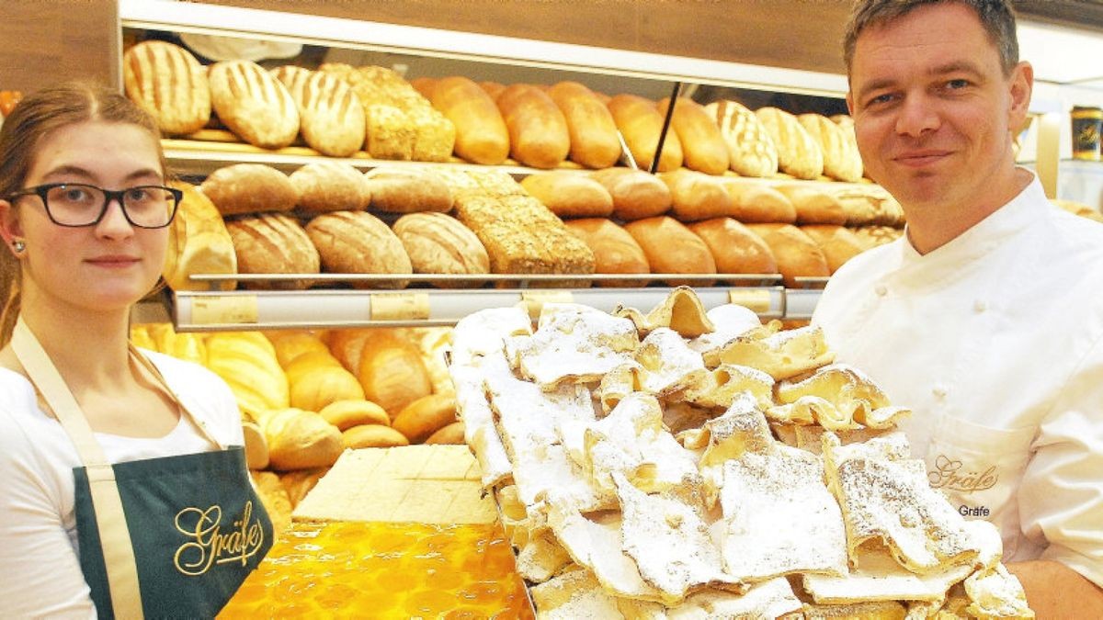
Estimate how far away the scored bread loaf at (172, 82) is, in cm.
232.2
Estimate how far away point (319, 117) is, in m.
2.539
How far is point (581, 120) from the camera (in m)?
2.998
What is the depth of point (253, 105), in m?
2.432
